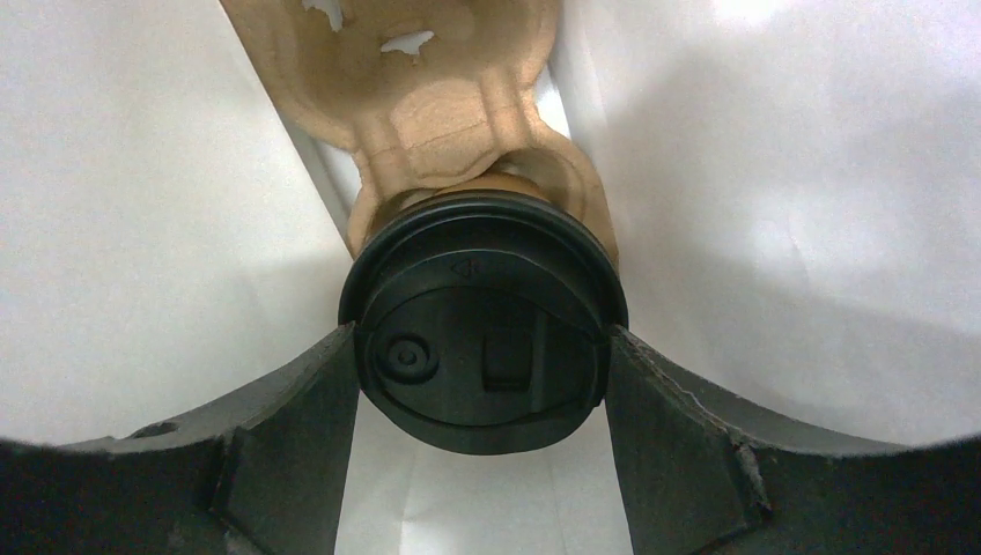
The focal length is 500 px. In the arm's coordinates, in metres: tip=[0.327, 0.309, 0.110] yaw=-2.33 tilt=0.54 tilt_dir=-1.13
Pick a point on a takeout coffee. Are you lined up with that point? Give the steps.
Takeout coffee: pixel (480, 335)
Spot straight below the gripper: (482, 335)
Offset right in the image ≈ -0.003 m
Offset up in the image ≈ 0.005 m
Image right, in the arm's axes = (cos(yaw), sin(yaw)) = (cos(-2.33), sin(-2.33)) = (-0.688, -0.725)
Image up, in the arm's axes = (-sin(yaw), cos(yaw)) = (0.725, -0.688)
Move = offset right × image right + offset up × image up = -0.003 × (-0.688, -0.725) + 0.005 × (0.725, -0.688) = (0.006, -0.001) m
Goal = tip + move = (0.327, 0.309) + (0.006, -0.001) = (0.333, 0.308) m
Length of the move = √(0.006² + (-0.001)²) = 0.006 m
Lined up (within 0.02 m)? 0.006 < 0.02, so yes
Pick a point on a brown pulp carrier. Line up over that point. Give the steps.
Brown pulp carrier: pixel (405, 81)
Spot straight below the gripper: (482, 335)
Offset right in the image ≈ -0.015 m
Offset up in the image ≈ 0.070 m
Image right, in the arm's axes = (cos(yaw), sin(yaw)) = (cos(-2.33), sin(-2.33)) = (-0.688, -0.725)
Image up, in the arm's axes = (-sin(yaw), cos(yaw)) = (0.725, -0.688)
Move = offset right × image right + offset up × image up = -0.015 × (-0.688, -0.725) + 0.070 × (0.725, -0.688) = (0.061, -0.037) m
Goal = tip + move = (0.327, 0.309) + (0.061, -0.037) = (0.388, 0.272) m
Length of the move = √(0.061² + (-0.037)²) = 0.071 m
Lined up already (within 0.02 m)? 0.071 ≥ 0.02, so no
